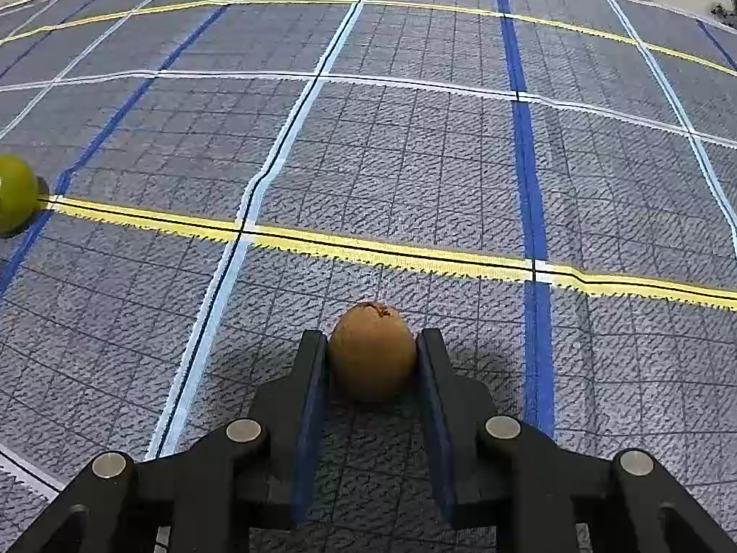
- Edge to edge, how wide is the small brown fruit at <369, 347>?
- 2.2 cm.
- Which sits further from the lens, the small brown fruit at <369, 347> or the green fruit at <5, 186>?
[A] the green fruit
[B] the small brown fruit
- A
